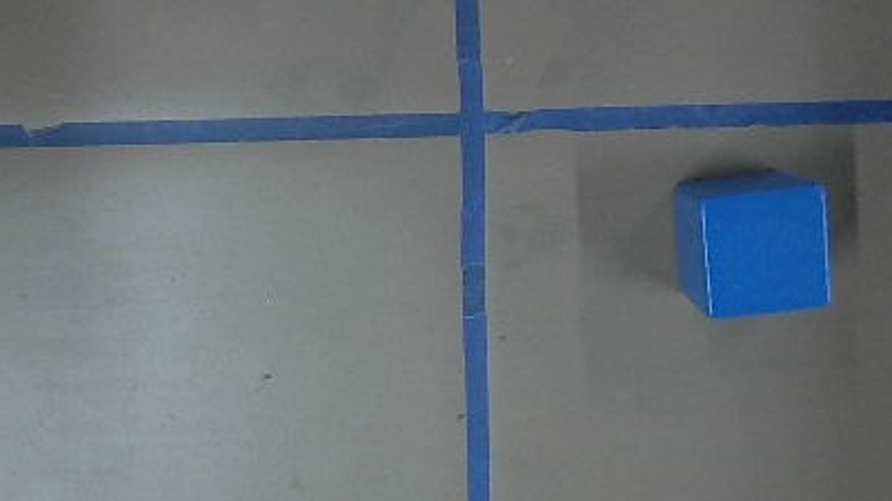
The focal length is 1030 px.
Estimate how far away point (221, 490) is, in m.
0.469
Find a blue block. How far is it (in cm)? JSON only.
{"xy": [755, 250], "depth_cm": 40.0}
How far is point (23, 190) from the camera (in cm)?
44.2
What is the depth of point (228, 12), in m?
0.429
